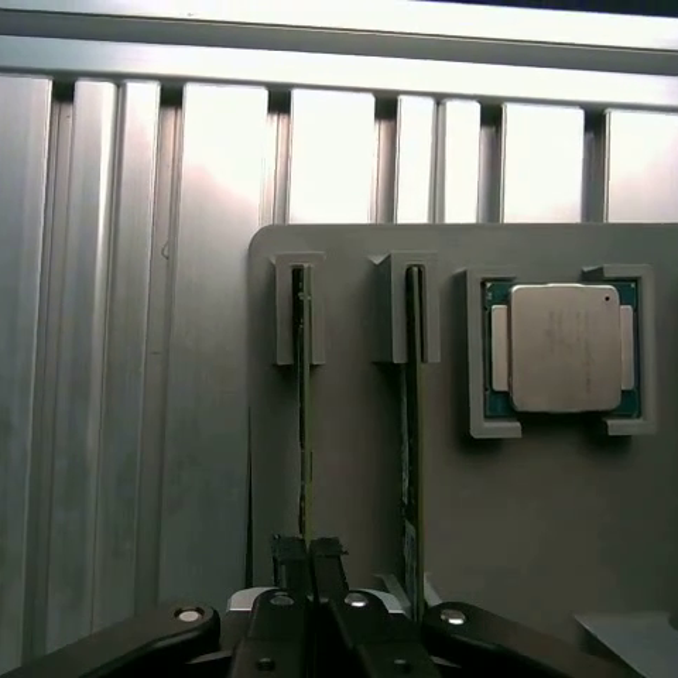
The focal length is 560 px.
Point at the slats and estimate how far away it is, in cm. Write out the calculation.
Location: (324, 157)
Edge pixels: (331, 222), (336, 92)
Size in the image = √((336 - 331)² + (222 - 92)²) = 130 px
Real size ≈ 4.9 cm
Distance from the camera = focal length × real size / size in the image = 560 × 4.9 / 130 = 21.1 cm
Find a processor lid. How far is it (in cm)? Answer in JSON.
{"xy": [564, 348], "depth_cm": 18.1}
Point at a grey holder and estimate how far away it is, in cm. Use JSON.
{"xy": [534, 537], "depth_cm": 19.4}
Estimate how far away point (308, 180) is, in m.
0.20
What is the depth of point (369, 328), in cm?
19.4
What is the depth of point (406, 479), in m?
0.18
